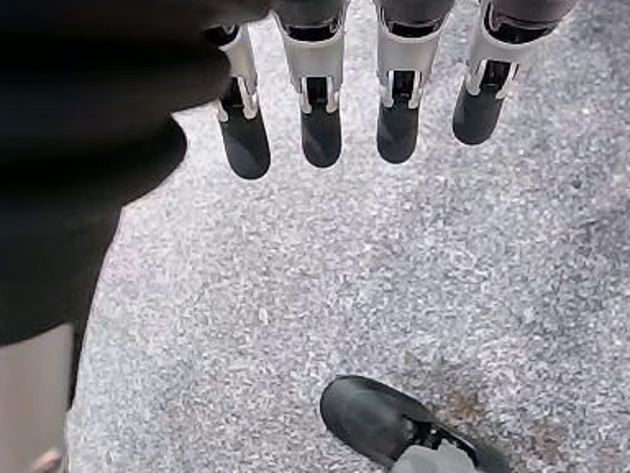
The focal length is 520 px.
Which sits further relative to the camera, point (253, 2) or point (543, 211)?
point (543, 211)

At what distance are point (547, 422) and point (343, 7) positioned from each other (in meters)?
0.497

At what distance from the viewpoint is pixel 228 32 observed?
104 millimetres

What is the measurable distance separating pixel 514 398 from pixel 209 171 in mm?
451

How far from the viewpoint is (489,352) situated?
1.754 feet

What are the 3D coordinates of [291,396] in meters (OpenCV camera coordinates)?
(-0.024, 0.177, 0.566)

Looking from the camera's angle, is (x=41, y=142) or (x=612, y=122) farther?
(x=612, y=122)

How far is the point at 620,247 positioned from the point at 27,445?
0.601 m

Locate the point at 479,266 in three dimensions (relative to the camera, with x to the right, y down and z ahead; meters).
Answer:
(0.185, 0.034, 0.566)

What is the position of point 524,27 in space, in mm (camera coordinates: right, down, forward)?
(52, -52, 129)

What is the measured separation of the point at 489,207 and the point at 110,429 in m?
0.499

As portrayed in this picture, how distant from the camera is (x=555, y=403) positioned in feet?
1.654

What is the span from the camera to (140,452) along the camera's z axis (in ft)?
1.908

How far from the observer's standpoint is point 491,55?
0.467ft

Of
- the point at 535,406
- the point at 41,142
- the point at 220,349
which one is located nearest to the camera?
the point at 41,142

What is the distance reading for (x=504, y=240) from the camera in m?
0.570

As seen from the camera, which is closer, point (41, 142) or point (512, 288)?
point (41, 142)

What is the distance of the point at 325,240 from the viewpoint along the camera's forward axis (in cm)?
61.8

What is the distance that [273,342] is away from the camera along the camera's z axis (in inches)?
23.24

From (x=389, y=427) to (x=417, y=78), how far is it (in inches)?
16.05

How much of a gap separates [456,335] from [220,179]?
34.8cm

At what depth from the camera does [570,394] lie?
50.4cm

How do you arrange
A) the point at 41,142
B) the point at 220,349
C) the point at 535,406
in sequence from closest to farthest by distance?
the point at 41,142 < the point at 535,406 < the point at 220,349
